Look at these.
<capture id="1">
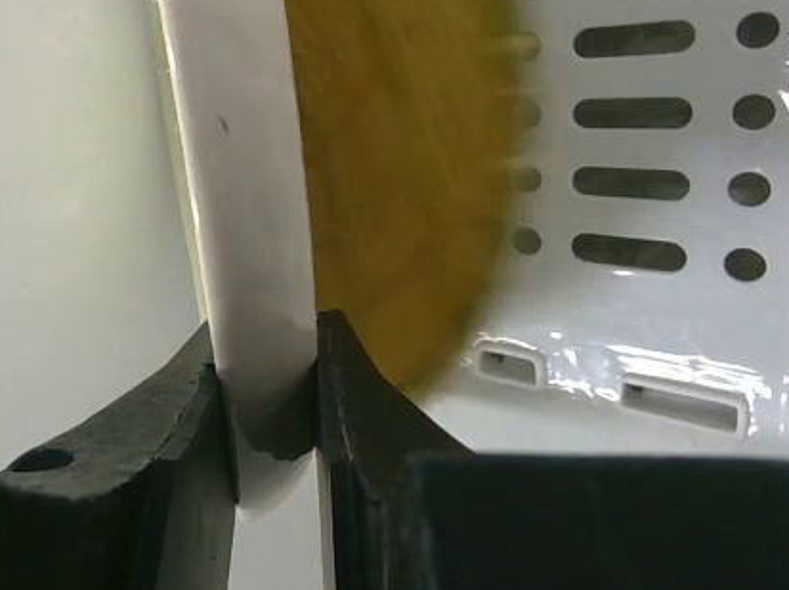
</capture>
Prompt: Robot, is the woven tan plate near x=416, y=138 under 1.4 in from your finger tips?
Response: No

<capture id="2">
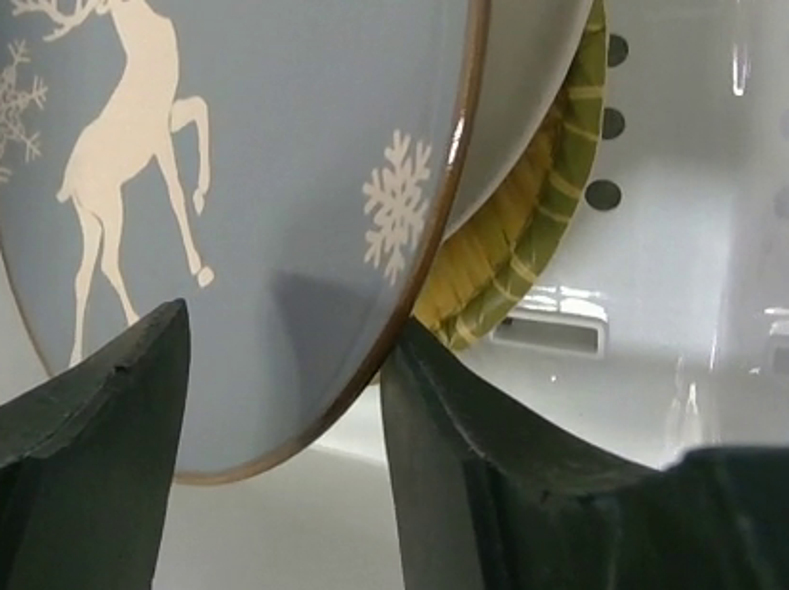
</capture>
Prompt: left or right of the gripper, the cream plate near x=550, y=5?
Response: Right

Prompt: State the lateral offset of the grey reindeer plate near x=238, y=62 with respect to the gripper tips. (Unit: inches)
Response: Left 0.4 in

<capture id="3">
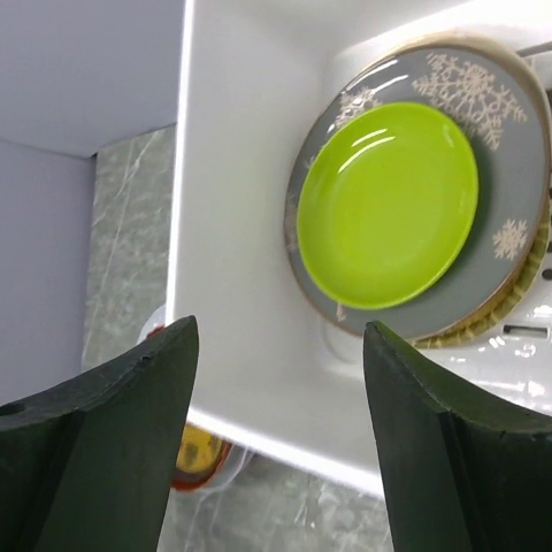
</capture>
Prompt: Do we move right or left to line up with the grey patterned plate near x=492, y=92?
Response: Right

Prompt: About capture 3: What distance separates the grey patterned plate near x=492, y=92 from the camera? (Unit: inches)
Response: 11.2 in

